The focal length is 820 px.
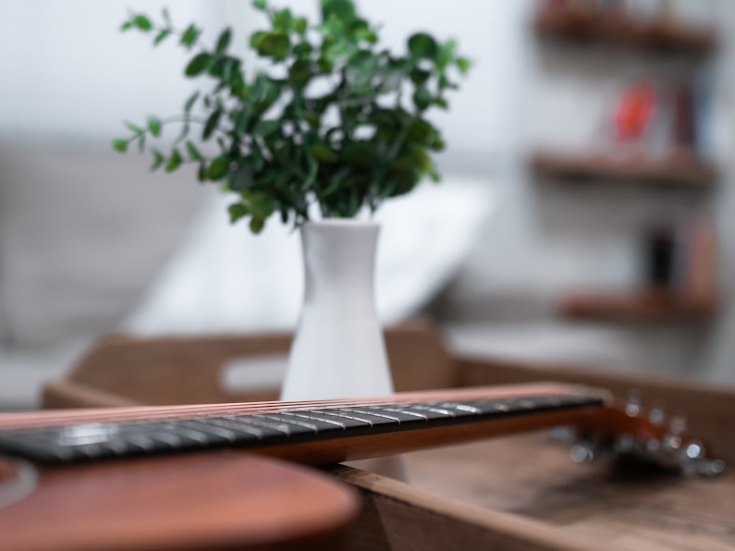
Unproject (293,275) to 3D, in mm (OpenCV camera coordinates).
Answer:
(-172, -1, 1902)

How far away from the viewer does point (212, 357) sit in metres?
0.95

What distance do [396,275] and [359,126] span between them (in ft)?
4.47

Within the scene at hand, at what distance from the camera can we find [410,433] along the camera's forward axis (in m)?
0.49

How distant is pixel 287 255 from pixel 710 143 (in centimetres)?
179

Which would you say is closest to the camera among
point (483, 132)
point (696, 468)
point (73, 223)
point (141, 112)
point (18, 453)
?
point (18, 453)

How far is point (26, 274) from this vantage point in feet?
5.91

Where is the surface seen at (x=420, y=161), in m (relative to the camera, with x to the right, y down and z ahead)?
(0.04, -0.10, 0.69)

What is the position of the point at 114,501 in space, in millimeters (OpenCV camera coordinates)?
(-94, 84, 300)

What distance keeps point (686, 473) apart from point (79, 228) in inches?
58.0

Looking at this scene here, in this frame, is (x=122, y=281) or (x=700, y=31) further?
(x=700, y=31)

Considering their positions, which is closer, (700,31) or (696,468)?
(696,468)

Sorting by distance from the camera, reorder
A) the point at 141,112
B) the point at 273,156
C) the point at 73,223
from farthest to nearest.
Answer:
the point at 141,112, the point at 73,223, the point at 273,156

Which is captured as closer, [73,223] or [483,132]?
[73,223]

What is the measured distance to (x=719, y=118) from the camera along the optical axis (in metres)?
2.93

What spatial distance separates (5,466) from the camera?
33cm

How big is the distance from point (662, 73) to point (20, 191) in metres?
2.33

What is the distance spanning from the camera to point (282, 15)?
639mm

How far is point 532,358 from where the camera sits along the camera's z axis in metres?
2.00

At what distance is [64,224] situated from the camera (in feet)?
6.08

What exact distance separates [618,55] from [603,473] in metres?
2.51

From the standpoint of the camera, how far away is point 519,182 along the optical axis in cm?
283

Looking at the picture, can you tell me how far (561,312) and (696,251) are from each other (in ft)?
1.68
